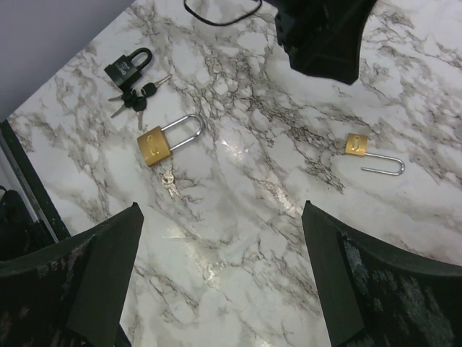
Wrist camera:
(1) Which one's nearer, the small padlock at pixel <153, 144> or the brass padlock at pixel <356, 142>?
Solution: the brass padlock
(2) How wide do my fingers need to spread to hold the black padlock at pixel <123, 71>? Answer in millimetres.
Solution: 52 millimetres
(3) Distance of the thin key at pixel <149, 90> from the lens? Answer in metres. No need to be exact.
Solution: 0.51 metres
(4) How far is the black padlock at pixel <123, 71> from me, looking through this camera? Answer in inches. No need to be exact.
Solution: 20 inches
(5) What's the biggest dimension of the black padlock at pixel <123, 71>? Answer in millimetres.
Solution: 89 millimetres
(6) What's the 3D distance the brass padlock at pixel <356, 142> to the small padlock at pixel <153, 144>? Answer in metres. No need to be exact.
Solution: 0.31 metres
